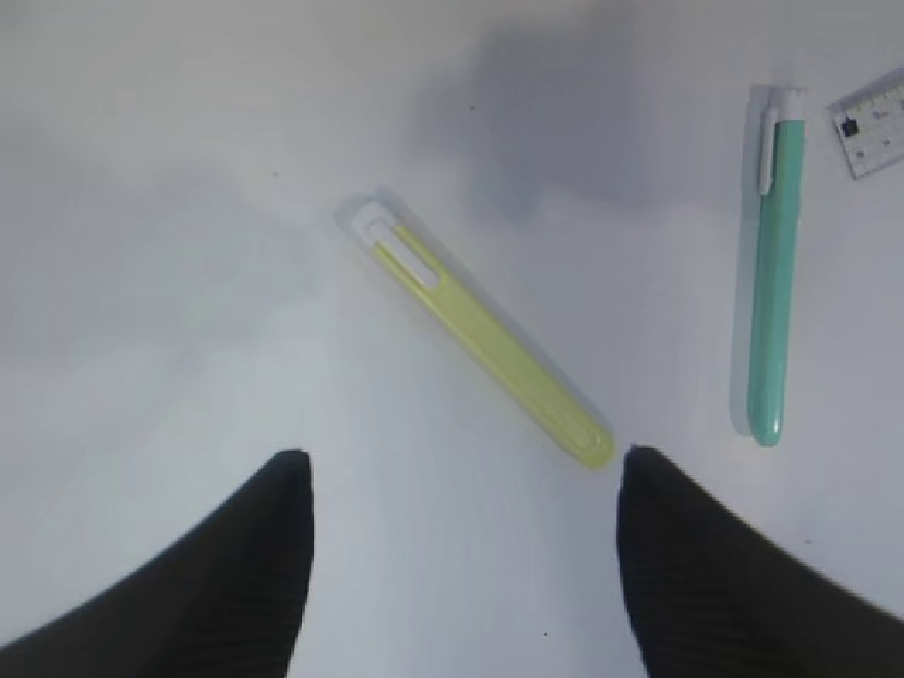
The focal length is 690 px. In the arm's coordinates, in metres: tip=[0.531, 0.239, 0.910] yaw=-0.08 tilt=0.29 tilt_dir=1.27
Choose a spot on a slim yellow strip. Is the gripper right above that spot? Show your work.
Slim yellow strip: pixel (480, 339)
Going straight down, the gripper lands at: (437, 370)
Gap right in the picture: about 0.016 m
Gap up in the picture: about 0.012 m
Picture right, in the arm's axes = (cos(yaw), sin(yaw)) = (cos(-0.08), sin(-0.08)) = (0.997, -0.080)
Picture up, in the arm's axes = (-sin(yaw), cos(yaw)) = (0.080, 0.997)
Move = gap right * picture right + gap up * picture up = 0.016 * (0.997, -0.080) + 0.012 * (0.080, 0.997) = (0.017, 0.011) m
Target = tip + move = (0.531, 0.239) + (0.017, 0.011) = (0.548, 0.250) m
Length of the move = sqrt(0.017^2 + 0.011^2) = 0.02025 m
Lined up (within 0.02 m)? 0.02025 >= 0.02, so no
